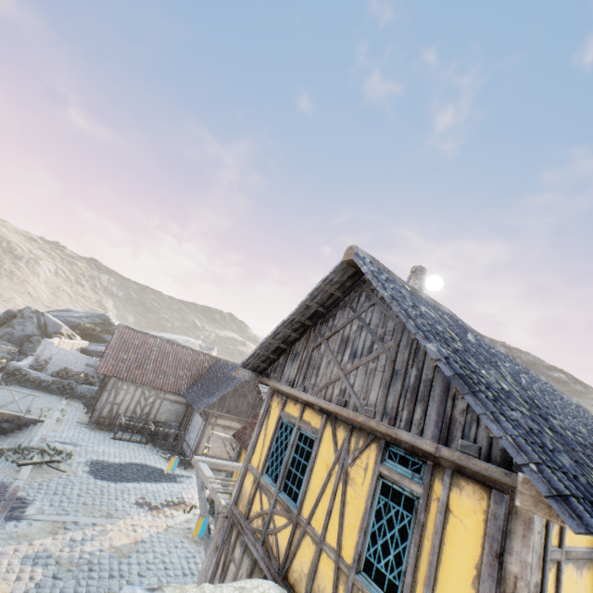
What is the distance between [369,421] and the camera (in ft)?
15.0

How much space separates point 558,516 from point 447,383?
1758 mm

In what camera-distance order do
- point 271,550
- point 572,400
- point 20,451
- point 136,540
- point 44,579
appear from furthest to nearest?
1. point 20,451
2. point 572,400
3. point 136,540
4. point 44,579
5. point 271,550

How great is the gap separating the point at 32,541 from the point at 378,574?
9703 mm

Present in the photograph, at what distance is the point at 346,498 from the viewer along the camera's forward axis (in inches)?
185

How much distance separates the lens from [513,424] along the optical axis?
2.81m

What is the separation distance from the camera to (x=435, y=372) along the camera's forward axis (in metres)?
4.11

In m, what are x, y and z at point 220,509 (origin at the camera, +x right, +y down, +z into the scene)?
(-1.86, 5.16, 7.20)

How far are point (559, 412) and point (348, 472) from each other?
170 inches

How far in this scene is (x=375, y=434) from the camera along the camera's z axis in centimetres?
470

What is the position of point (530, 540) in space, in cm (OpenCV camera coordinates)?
(230, 240, 291)

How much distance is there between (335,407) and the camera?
17.3ft

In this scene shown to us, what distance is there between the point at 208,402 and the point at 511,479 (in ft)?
53.6

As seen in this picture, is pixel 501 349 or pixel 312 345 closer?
pixel 312 345

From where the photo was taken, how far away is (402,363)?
4543mm

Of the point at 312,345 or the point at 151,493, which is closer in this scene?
the point at 312,345

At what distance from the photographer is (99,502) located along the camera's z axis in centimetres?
1069

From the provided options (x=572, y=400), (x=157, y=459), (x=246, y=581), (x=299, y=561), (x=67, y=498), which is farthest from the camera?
(x=157, y=459)

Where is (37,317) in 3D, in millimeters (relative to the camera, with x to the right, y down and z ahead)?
(-26476, 2131, 30312)

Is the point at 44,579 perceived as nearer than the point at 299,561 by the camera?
No

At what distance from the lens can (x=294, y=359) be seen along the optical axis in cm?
707

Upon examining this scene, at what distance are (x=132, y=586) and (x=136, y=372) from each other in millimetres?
17729

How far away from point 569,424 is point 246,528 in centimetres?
649
